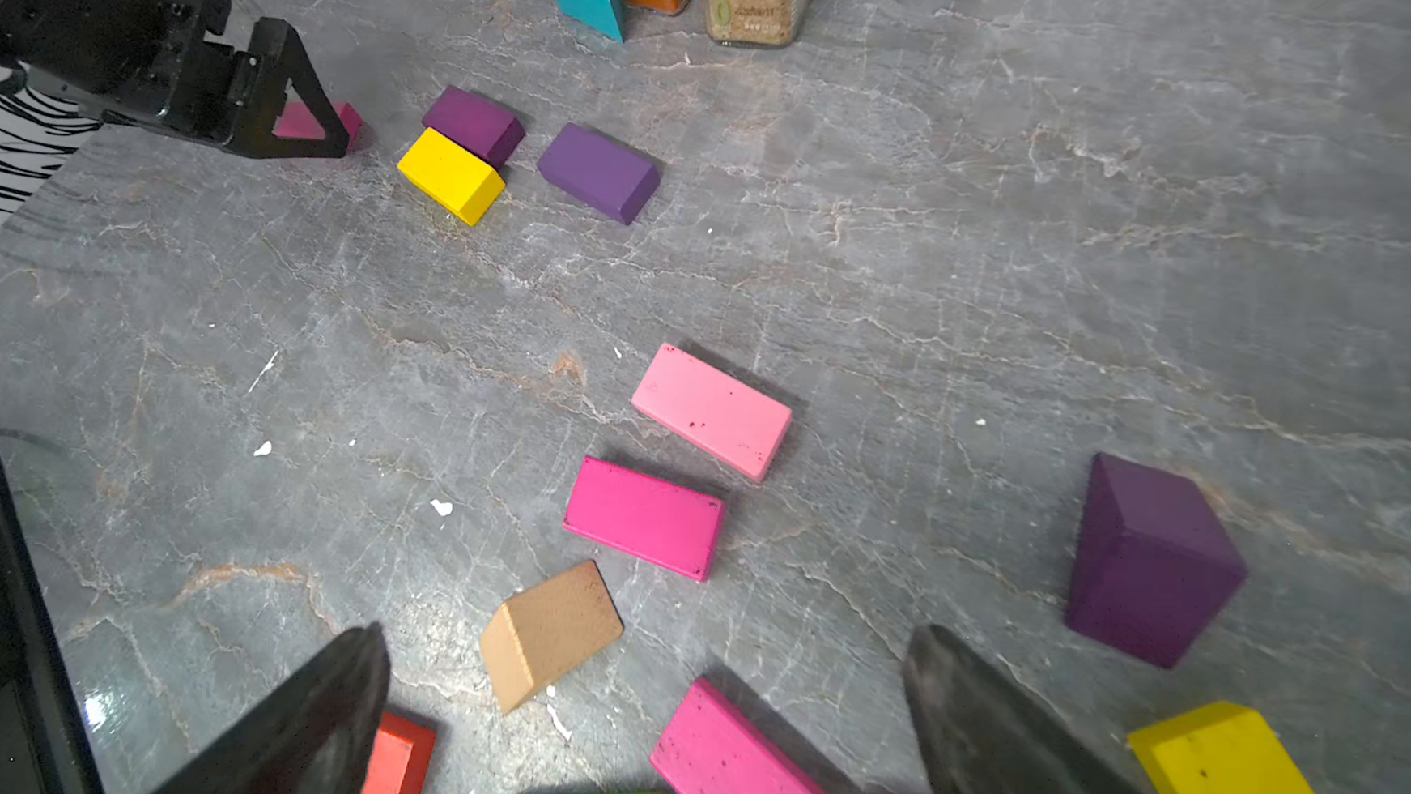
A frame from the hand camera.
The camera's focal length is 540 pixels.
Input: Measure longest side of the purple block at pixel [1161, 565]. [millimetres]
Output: 57 millimetres
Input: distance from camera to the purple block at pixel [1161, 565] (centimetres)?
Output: 15.8 centimetres
